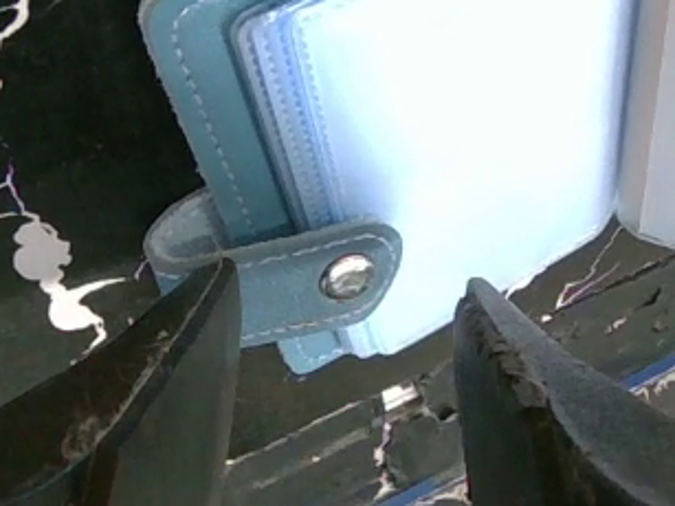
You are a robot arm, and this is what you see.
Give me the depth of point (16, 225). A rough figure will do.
0.14 metres

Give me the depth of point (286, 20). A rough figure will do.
0.12 metres

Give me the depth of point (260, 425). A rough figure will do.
0.22 metres

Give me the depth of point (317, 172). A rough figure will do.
0.14 metres

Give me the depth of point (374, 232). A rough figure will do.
0.15 metres

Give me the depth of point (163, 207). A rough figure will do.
0.15 metres

